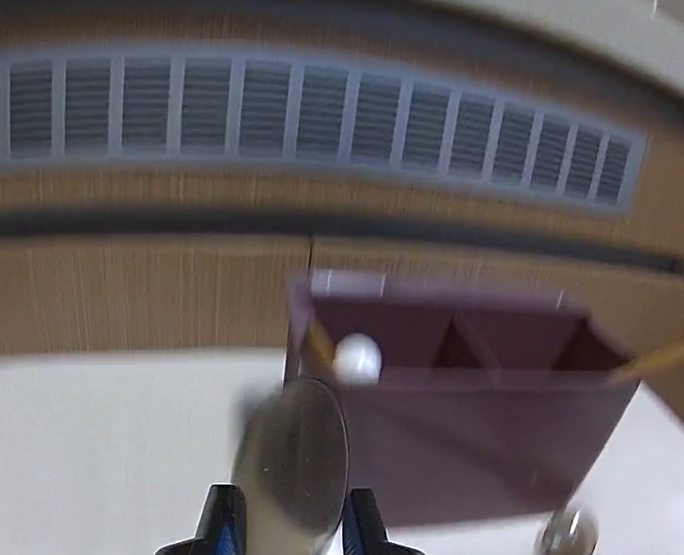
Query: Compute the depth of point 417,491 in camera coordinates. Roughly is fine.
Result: About 24 centimeters.
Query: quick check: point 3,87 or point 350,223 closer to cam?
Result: Point 3,87.
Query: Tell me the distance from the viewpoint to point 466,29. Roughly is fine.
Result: About 34 centimeters.
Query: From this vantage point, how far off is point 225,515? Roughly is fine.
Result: About 10 centimeters.
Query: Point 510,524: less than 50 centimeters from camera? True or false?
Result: True.
